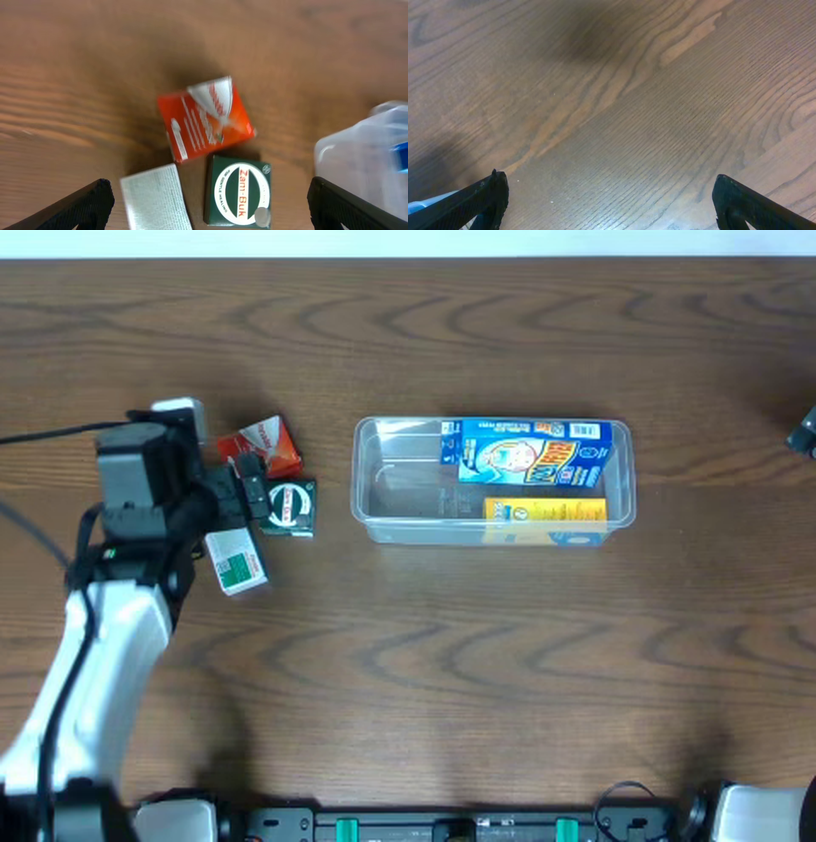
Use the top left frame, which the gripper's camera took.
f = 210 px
Operator: What distance lies between the green box at (x=239, y=191) and the tips of the gripper? Roughly is fine.
Robot: 11 cm
Operator: Which way, up or down in the wrist camera picture, should the jaws move so they point straight at the white box at (x=156, y=198)?
Robot: down
Operator: I need to center on the white box at (x=156, y=198). Shift left or right?
Robot: left
Operator: How far am I from the red box at (x=208, y=118), measured at the fingertips? Roughly is fine.
Robot: 12 cm
